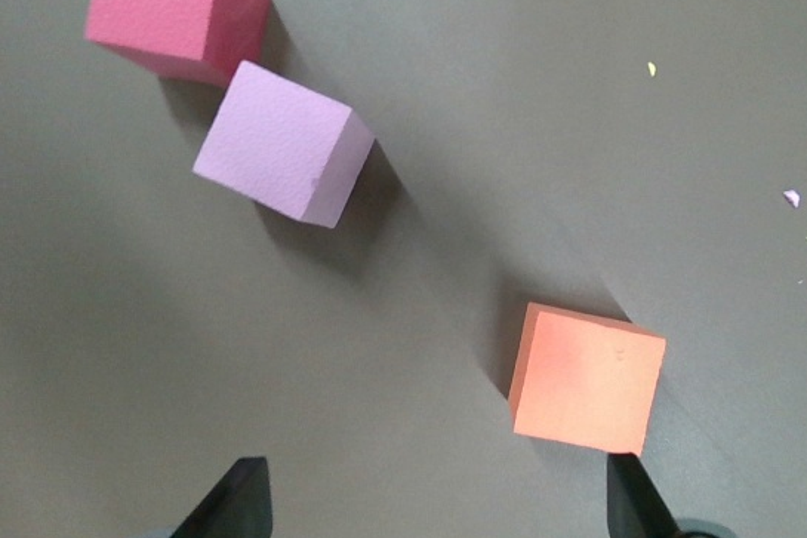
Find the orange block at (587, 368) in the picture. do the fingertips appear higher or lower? lower
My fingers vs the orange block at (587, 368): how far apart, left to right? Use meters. right: 0.064 m
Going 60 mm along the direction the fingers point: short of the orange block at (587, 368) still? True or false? true
